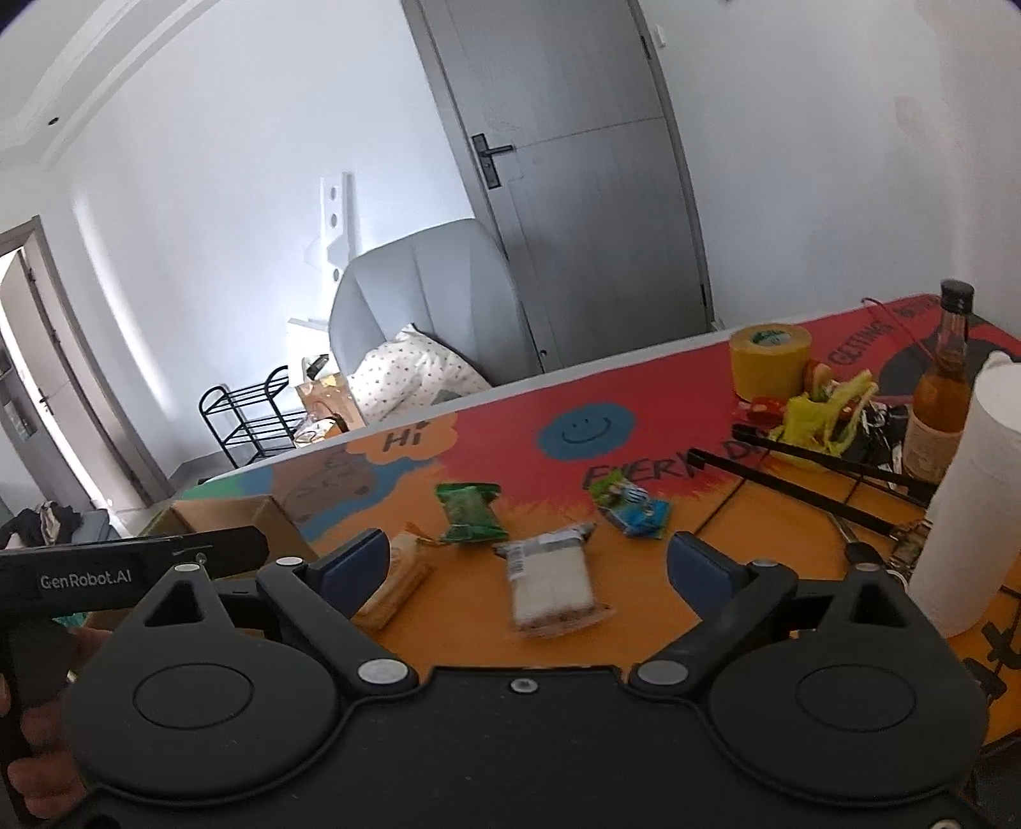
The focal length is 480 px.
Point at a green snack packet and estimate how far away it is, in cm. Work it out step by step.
Position in the image: (466, 502)
Edge pixels: (470, 483), (473, 541)
Apparent size = sqrt((473 - 470)^2 + (541 - 483)^2) = 58 px
Actual size: about 4.6 cm
Distance = focal length * actual size / apparent size = 480 * 4.6 / 58 = 38.1 cm
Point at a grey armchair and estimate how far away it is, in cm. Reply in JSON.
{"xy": [445, 280], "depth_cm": 106.7}
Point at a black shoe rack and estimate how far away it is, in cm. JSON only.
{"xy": [267, 433], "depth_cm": 234.2}
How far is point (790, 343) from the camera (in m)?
0.372
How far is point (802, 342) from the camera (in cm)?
36.7
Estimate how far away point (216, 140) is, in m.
1.554
